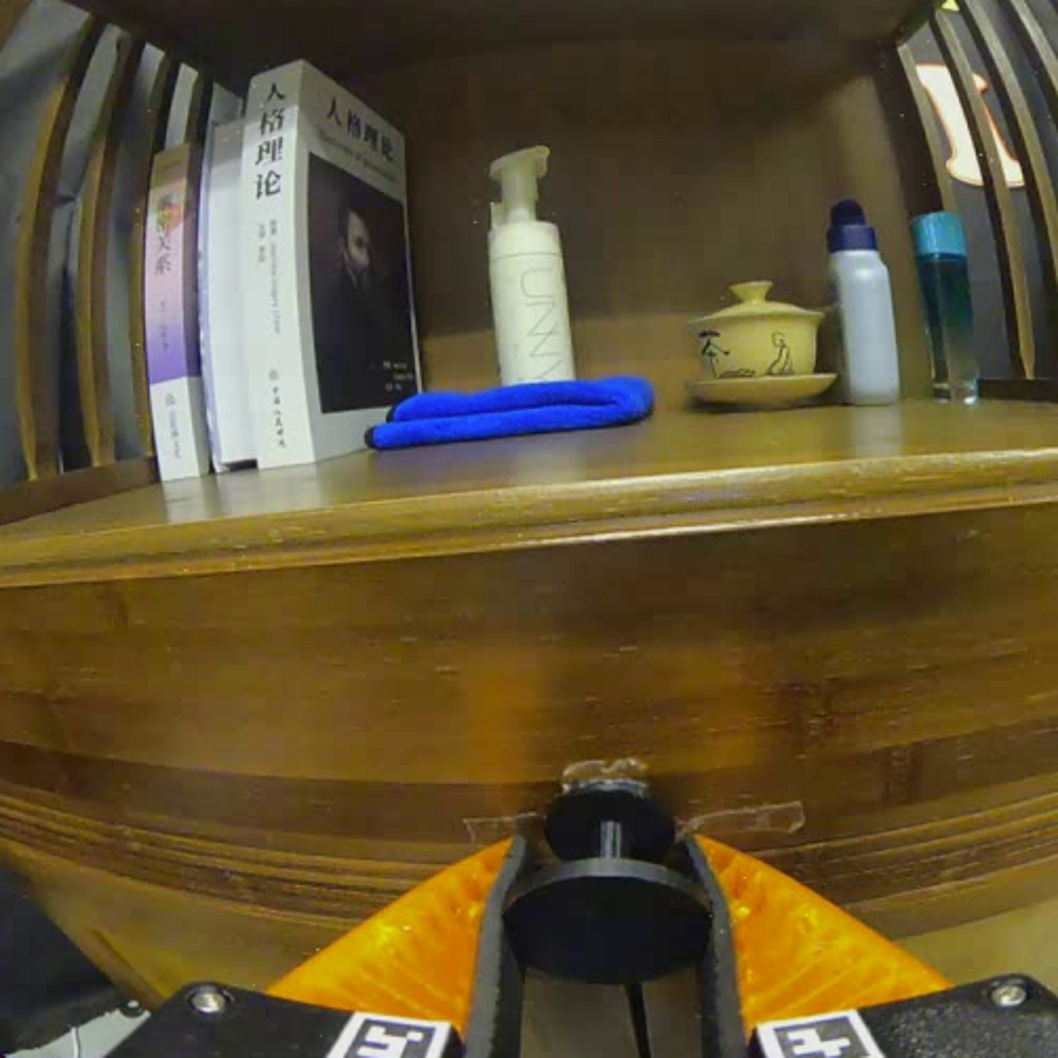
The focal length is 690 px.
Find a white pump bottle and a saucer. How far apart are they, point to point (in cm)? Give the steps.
White pump bottle: pixel (534, 346), depth ≈ 36.4 cm
Saucer: pixel (721, 388), depth ≈ 36.1 cm
Difference across the image ≈ 10.6 cm
Depth difference = 36.4 - 36.1 = 0.3 cm
Straight-line distance = √(difference across the image² + depth difference²) = √(10.6² + 0.3²) = 10.6 cm
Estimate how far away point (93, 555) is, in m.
0.13
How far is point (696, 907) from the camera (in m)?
0.10
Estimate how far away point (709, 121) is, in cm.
41.0
